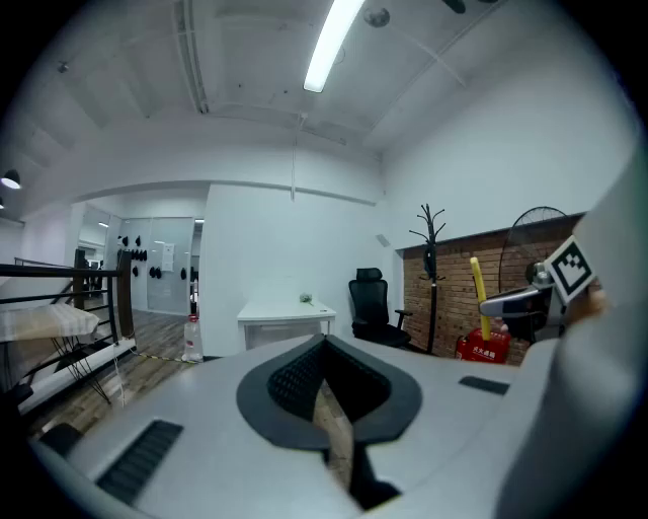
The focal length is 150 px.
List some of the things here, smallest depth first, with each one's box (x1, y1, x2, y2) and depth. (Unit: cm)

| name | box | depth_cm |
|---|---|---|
| black coat rack | [409, 204, 446, 354] | 128.5 |
| clear plastic bottle | [182, 314, 204, 362] | 136.2 |
| black office chair | [349, 268, 413, 348] | 185.5 |

